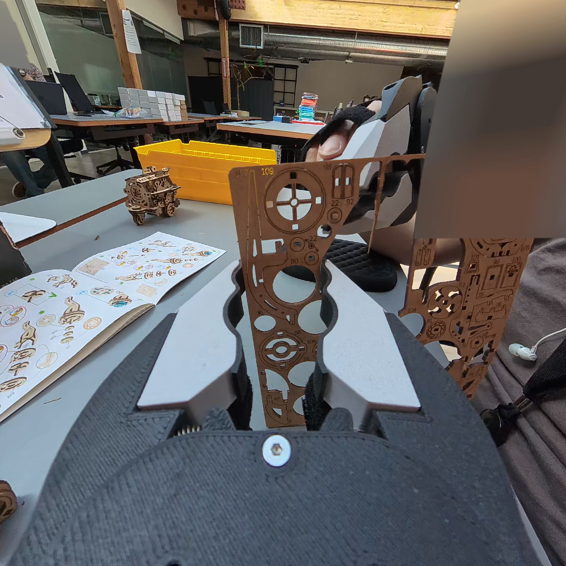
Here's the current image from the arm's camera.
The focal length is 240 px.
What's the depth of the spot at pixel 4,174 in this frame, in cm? Approximately 303.2 cm.
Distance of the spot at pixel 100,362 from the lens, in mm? 217 mm.
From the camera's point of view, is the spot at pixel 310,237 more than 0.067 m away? Yes.
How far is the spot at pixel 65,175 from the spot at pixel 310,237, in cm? About 278.2 cm apart.
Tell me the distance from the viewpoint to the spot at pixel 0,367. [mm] 199 mm from the camera.
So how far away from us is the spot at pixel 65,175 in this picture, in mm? The spot at pixel 65,175 sits about 2020 mm away.
